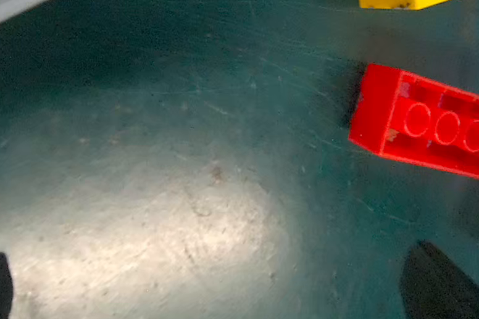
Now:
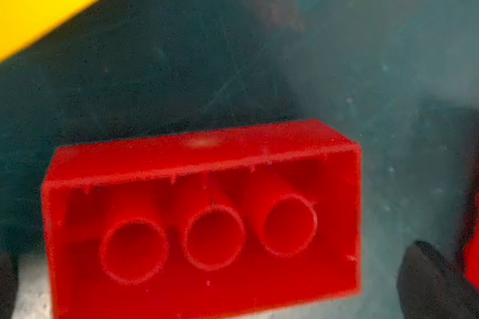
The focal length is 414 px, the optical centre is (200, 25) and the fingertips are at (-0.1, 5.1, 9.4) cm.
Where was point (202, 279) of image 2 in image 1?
[437, 146]
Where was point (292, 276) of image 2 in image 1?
[470, 161]
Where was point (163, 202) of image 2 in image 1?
[433, 102]
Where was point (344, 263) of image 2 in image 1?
out of view
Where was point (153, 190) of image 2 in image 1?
[431, 95]
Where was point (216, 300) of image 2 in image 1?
[439, 159]
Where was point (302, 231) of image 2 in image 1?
out of view
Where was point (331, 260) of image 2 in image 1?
out of view
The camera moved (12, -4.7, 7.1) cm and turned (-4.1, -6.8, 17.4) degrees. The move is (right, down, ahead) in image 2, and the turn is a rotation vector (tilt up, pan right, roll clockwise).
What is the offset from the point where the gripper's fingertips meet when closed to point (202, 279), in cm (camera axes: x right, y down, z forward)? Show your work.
In image 1: (437, 146)
Lens distortion: small
Without the rotation = (437, 146) rotated by (4.1, 6.8, -17.4) degrees = (527, 35)
Disparity in x = 527 − 202 = 325 px
Pixels from centre = 527 − 200 = 327 px
Depth = (focal length × move right − pixels from centre × move ahead) / disparity = (414 × 12 − 327 × 7.1) / 325 = (4968 − 2321.7) / 325 = 2646.3 / 325 = 8.1 cm
Right of the camera ≈ 0.0 cm
Down from the camera ≈ 4.6 cm
From the fingertips = (right, down, depth) − fingertips = (0.0, 4.6, 8.1) − (-0.1, 5.1, 9.4) = (0.1, -0.5, -1.3) cm
Between the fingers? yes
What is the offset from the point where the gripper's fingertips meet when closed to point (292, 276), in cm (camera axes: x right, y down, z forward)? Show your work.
In image 1: (470, 161)
Lens distortion: small
Without the rotation = (470, 161) rotated by (4.1, 6.8, -17.4) degrees = (568, 40)
Disparity in x = 568 − 292 = 276 px
Pixels from centre = 568 − 200 = 368 px
Depth = (focal length × move right − pixels from centre × move ahead) / disparity = (414 × 12 − 368 × 7.1) / 276 = (4968 − 2612.8) / 276 = 2355.2 / 276 = 8.5 cm
Right of the camera ≈ 1.9 cm
Down from the camera ≈ 4.8 cm
From the fingertips = (right, down, depth) − fingertips = (1.9, 4.8, 8.5) − (-0.1, 5.1, 9.4) = (2.0, -0.3, -0.9) cm
Between the fingers? yes
